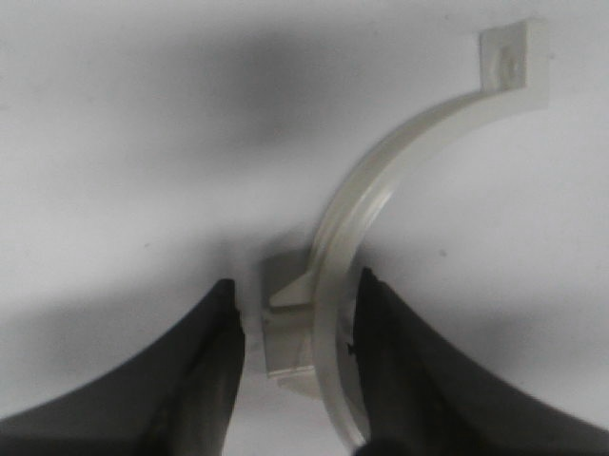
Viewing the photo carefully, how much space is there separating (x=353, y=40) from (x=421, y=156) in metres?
0.036

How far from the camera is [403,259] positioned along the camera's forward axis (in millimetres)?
136

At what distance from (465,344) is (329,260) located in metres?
0.054

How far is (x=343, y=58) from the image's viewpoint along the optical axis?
124mm

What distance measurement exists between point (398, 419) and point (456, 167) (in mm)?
72

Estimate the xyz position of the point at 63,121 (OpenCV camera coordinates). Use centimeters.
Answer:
(-6.0, -2.1, 11.7)

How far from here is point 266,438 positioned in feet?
0.455

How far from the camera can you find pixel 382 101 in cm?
12.7

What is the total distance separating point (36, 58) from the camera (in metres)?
0.114

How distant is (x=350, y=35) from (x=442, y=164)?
0.044m

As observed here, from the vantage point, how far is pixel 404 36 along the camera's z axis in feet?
0.411

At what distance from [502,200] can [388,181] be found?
38mm

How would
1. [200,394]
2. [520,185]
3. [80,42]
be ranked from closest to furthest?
[200,394] → [80,42] → [520,185]

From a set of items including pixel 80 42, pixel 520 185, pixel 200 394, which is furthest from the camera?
pixel 520 185

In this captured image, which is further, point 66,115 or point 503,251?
point 503,251

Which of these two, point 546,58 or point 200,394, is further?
point 546,58

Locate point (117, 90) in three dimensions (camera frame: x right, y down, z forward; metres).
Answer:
(-0.047, -0.029, 0.118)

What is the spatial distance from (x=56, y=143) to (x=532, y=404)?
0.116 meters

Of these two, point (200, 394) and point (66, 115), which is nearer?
point (200, 394)

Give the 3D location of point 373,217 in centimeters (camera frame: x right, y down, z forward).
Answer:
(1.8, 0.3, 12.5)

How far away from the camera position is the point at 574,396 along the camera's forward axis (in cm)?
15.1

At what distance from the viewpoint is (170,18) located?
117 mm

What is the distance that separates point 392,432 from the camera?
0.093 metres
